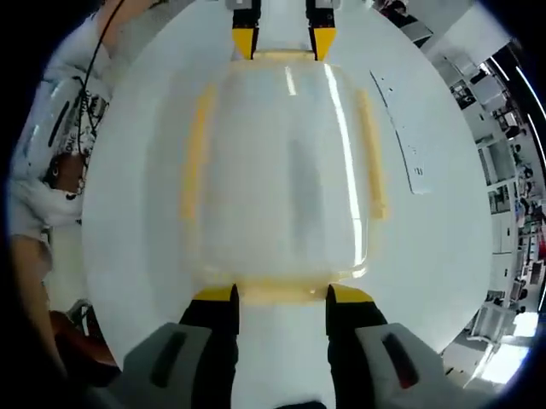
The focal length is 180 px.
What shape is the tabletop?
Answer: The tabletop looks rounded, like an oval in this wide-angle view.
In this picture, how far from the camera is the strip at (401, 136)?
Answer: 25.5cm.
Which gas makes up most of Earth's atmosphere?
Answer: Nitrogen
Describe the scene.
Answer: Black gripper fingers with yellow tips are at the top and bottom of a clear, shiny rectangular object on a white table. A thin ruler-like strip lies to the right of it. Part of a person is visible on the left, and a cluttered, brightly lit room is in the background on the right.
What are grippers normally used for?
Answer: They are used to grasp, hold and move objects.
